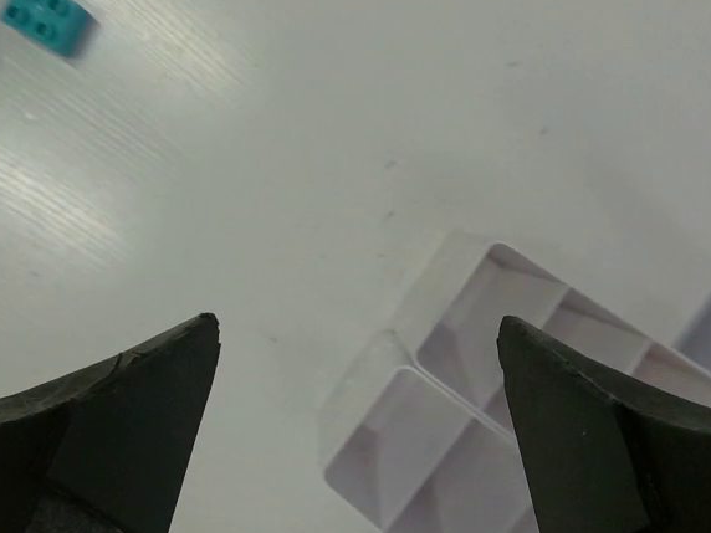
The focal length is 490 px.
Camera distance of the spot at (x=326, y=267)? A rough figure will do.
roughly 35 cm
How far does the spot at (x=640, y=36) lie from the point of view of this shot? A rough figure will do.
roughly 35 cm
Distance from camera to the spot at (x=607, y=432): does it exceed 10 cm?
no
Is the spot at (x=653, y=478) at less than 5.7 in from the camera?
yes
